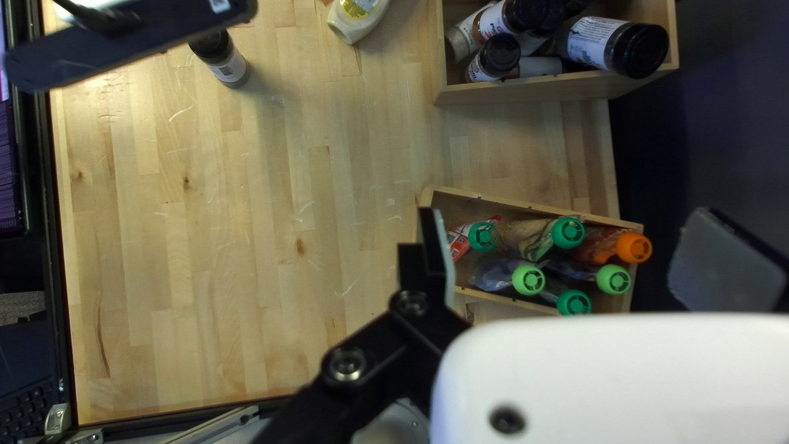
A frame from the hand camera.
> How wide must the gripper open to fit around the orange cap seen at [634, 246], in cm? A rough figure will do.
It's about 3 centimetres across.
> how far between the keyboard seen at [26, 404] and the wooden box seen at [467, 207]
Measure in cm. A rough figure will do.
Looks like 64 centimetres.
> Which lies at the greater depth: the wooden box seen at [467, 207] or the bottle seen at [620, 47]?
The wooden box is deeper.
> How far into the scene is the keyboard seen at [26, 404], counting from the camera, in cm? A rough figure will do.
56 centimetres from the camera.
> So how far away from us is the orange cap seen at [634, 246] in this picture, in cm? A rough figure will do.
The depth is 45 centimetres.
